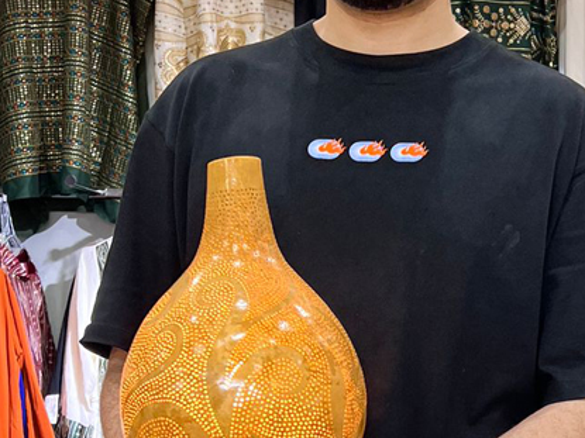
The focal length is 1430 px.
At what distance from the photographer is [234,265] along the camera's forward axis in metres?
1.08

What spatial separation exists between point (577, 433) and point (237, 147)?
0.43 m

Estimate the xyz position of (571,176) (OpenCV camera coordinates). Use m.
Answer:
(0.27, -0.04, 1.38)

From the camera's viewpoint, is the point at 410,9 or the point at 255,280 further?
the point at 410,9

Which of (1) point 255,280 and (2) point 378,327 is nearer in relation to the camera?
(1) point 255,280

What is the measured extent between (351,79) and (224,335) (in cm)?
47

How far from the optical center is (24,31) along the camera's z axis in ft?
11.8

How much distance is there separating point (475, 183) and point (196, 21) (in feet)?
7.21

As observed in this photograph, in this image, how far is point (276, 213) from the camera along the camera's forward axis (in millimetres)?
1344

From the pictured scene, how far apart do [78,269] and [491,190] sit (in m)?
2.28

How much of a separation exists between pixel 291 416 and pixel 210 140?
46cm

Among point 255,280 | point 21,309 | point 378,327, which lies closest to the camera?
point 255,280

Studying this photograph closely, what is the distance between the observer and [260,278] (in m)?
1.07

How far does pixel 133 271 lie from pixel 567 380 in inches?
18.0

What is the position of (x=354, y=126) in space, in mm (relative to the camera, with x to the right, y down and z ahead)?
(60, -90, 1381)

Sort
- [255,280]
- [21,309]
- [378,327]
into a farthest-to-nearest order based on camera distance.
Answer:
[21,309] → [378,327] → [255,280]

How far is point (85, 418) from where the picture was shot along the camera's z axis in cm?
350

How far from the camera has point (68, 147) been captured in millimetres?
3545

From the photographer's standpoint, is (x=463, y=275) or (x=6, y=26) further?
(x=6, y=26)

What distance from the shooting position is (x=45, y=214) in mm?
3848

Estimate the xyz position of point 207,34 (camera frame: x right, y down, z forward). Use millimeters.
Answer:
(-201, -440, 3413)

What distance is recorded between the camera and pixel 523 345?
134 centimetres

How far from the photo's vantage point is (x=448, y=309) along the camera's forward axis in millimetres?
1324
